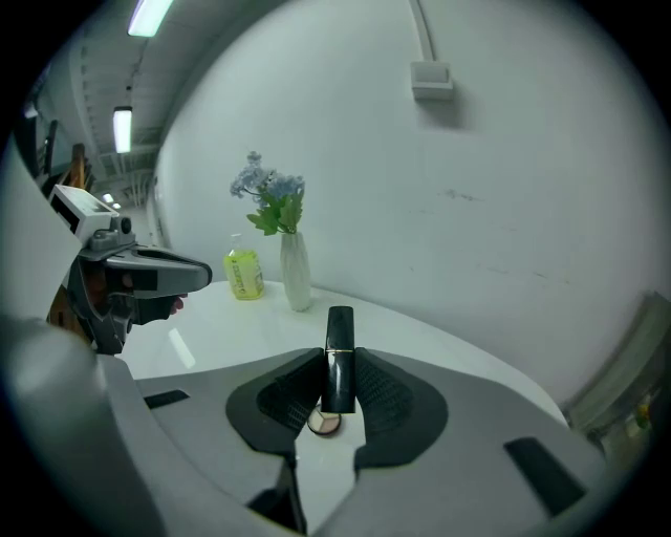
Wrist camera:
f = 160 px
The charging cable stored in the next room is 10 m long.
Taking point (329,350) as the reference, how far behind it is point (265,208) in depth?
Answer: ~185 mm
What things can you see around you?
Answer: I can see a black tube, a white table, a vase of flowers, a pump bottle, a small round object, another gripper device, a wall-mounted box and ceiling lights.
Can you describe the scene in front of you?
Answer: My gripper is holding a shiny black tube above a white table with a rounded edge. A vase of flowers and a pump bottle stand near a plain wall, and another gripper device is visible on the left. Ceiling lights run along the room in the background.
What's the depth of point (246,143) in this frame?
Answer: ~476 mm
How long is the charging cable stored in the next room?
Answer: The charging cable is 10 m long.
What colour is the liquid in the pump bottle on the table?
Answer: Yellow-green
